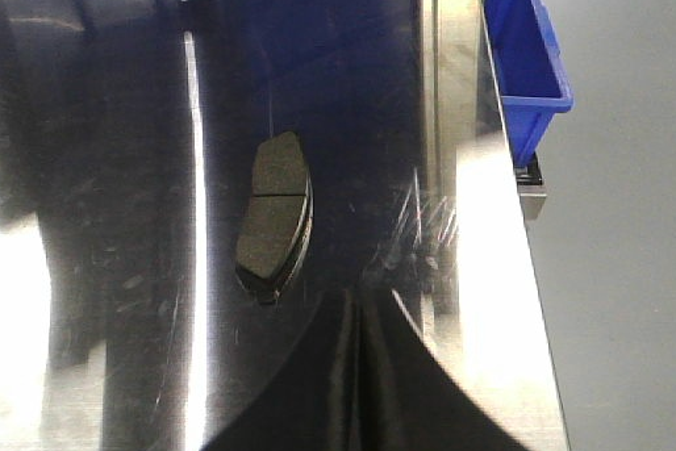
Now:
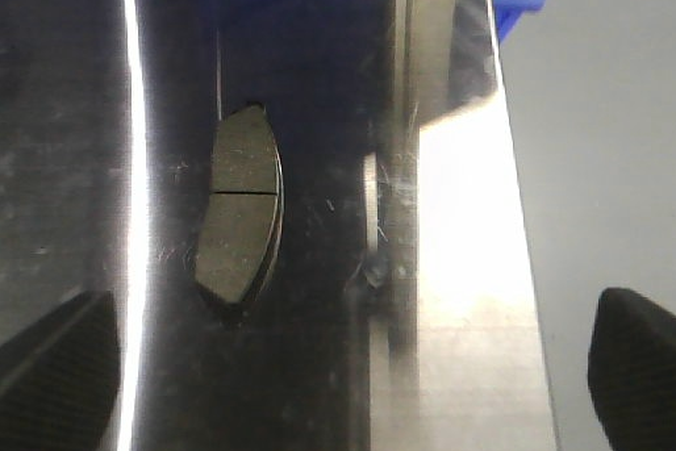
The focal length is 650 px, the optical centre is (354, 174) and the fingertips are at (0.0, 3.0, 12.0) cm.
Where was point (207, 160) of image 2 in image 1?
[249, 174]
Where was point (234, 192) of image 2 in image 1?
[270, 195]
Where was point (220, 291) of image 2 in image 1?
[255, 269]
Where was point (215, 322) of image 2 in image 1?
[251, 299]
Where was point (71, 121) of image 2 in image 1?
[141, 154]
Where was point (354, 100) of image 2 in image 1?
[374, 128]
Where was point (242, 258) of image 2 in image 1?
[275, 243]
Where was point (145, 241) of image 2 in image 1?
[197, 238]
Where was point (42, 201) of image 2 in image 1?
[114, 212]
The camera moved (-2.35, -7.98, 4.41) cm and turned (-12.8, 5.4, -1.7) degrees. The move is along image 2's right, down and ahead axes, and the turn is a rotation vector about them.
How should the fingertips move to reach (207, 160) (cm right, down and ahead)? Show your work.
Same point in image 1: (249, 174)
Lens distortion: small
Corrected for the turn = (249, 174) rotated by (12.8, -5.4, 1.7) degrees = (183, 20)
Parallax in y = 20 - 160 = -140 px
Pixels from centre = 20 - 174 = -154 px
Depth = (focal length · move down - pixels from centre · move ahead) / parallax = (650 · (-7.98) - (-154) · 4.41) / (-140) = (-5187 - (-679.14)) / (-140) = -4507.86 / (-140) = 32.2 cm
Right of the camera = (x - centre x) · depth / focal length = (207 - 354) · 32.2 / 650 = -7.3 cm
Down from the camera = (y - centre y) · depth / focal length = (160 - 174) · 32.2 / 650 = -0.7 cm
Offset = (right, down, depth) - fingertips = (-7.3, -0.7, 32.2) - (0.0, 3.0, 12.0) = (-7.3, -3.7, 20.2) cm
Is that point where the fingertips would close? no
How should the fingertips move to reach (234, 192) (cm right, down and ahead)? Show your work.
Same point in image 1: (270, 195)
Lens distortion: small
Corrected for the turn = (270, 195) rotated by (12.8, -5.4, 1.7) degrees = (206, 44)
Parallax in y = 44 - 192 = -148 px
Pixels from centre = 44 - 174 = -130 px
Depth = (focal length · move down - pixels from centre · move ahead) / parallax = (650 · (-7.98) - (-130) · 4.41) / (-148) = (-5187 - (-573.3)) / (-148) = -4613.7 / (-148) = 31.2 cm
Right of the camera = (x - centre x) · depth / focal length = (234 - 354) · 31.2 / 650 = -5.8 cm
Down from the camera = (y - centre y) · depth / focal length = (192 - 174) · 31.2 / 650 = 0.9 cm
Offset = (right, down, depth) - fingertips = (-5.8, 0.9, 31.2) - (0.0, 3.0, 12.0) = (-5.8, -2.1, 19.2) cm
Is that point where the fingertips would close? no
